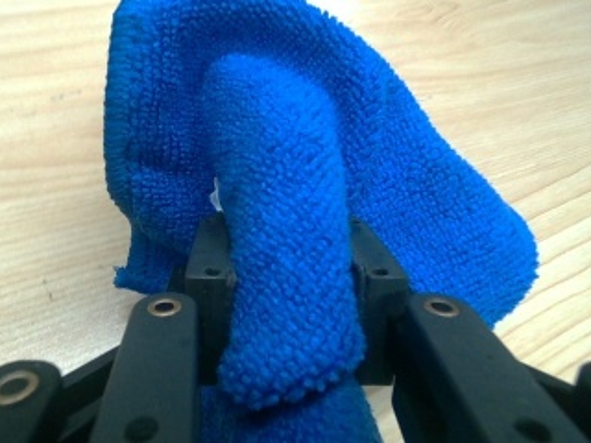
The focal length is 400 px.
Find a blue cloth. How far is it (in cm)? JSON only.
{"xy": [255, 100], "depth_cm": 9.1}
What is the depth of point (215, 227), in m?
0.096
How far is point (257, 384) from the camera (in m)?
0.065
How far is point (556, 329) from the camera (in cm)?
15.5
